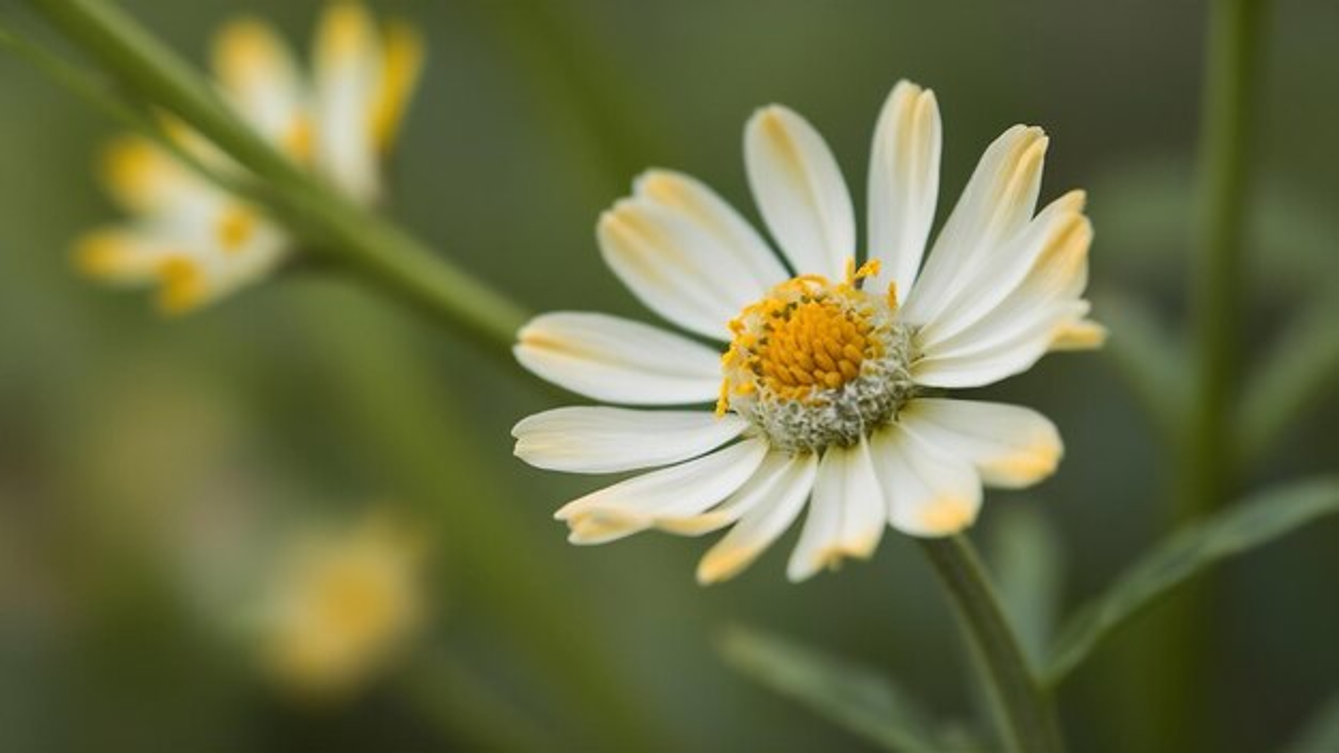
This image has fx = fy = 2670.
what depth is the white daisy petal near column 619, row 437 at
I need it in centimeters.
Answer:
Around 17.8 cm.
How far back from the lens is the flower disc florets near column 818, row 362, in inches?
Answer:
Around 7.3 in.
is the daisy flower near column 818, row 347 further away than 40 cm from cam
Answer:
No.
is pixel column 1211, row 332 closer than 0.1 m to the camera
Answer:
No.
